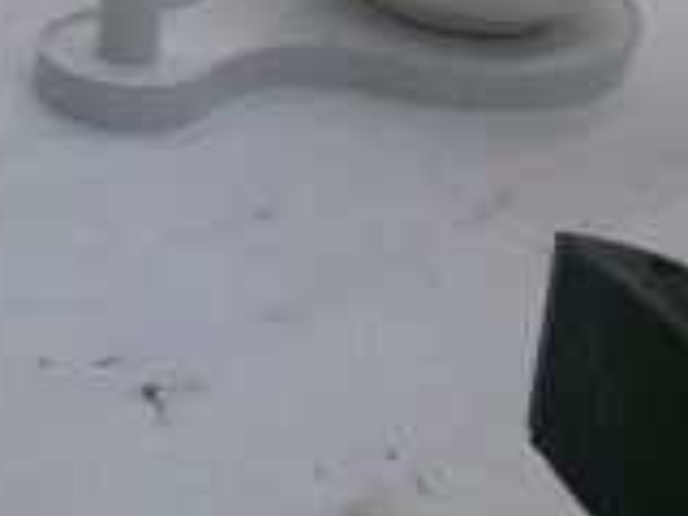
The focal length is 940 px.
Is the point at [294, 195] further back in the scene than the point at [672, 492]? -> yes
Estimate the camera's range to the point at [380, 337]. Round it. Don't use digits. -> twenty-three centimetres
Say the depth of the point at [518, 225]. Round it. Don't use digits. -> twenty-eight centimetres
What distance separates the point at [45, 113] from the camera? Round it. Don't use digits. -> twenty-eight centimetres
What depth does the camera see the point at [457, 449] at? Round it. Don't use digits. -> twenty-one centimetres
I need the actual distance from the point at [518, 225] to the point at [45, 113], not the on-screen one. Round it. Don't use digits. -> fifteen centimetres
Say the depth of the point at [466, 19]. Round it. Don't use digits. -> thirty-four centimetres
